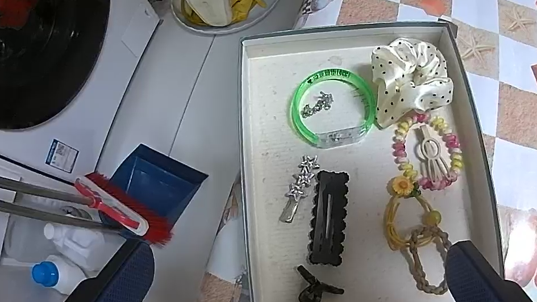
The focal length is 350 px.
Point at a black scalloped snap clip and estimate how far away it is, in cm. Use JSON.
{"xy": [327, 217], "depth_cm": 29.4}
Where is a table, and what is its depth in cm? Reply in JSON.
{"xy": [520, 71], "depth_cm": 33.5}
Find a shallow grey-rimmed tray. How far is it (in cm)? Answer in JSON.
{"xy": [479, 151], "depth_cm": 28.2}
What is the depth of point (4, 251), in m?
0.610
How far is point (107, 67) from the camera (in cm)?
85.5
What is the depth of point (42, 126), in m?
0.664
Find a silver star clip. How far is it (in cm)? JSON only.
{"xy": [299, 187], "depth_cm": 30.5}
